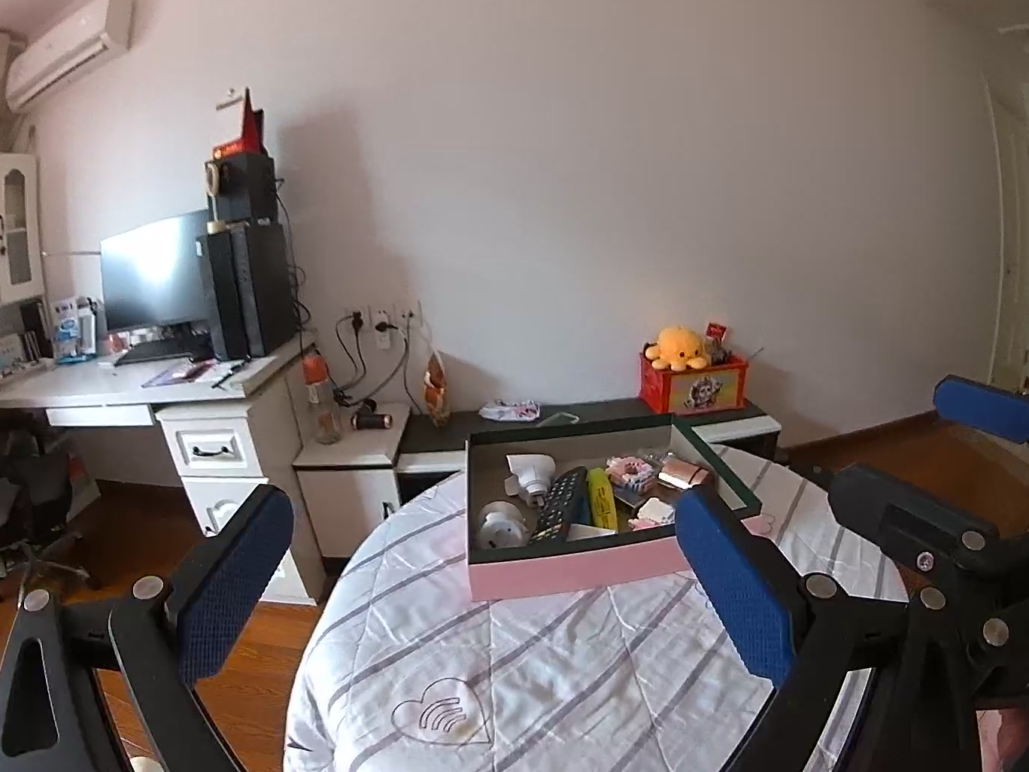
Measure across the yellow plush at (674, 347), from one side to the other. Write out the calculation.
Actual span ≈ 13.9 cm
Edges: (671, 326), (679, 372)
Apparent span = √((679 − 671)² + (372 − 326)²) = 47 px
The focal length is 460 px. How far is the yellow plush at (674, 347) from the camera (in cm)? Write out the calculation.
Depth = focal length × actual span ÷ apparent span = 460 × 13.9 ÷ 47 = 136.0 cm
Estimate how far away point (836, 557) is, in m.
0.316
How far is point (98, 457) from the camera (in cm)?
164.5
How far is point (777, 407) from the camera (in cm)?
156.4
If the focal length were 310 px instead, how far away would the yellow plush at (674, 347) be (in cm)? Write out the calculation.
Depth = focal length × actual span ÷ apparent span = 310 × 13.9 ÷ 47 = 91.7 cm
